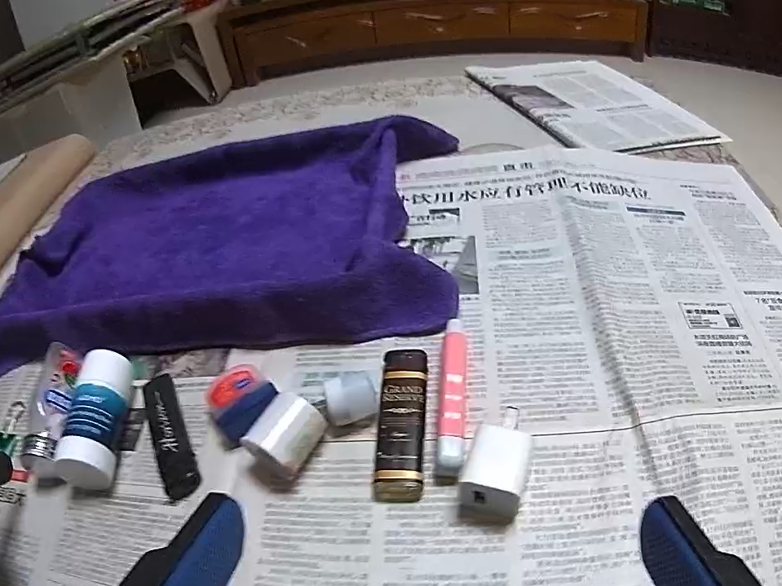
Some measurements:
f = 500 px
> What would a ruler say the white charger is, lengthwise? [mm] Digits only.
53
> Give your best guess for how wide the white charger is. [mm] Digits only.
25
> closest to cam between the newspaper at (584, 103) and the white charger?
white charger
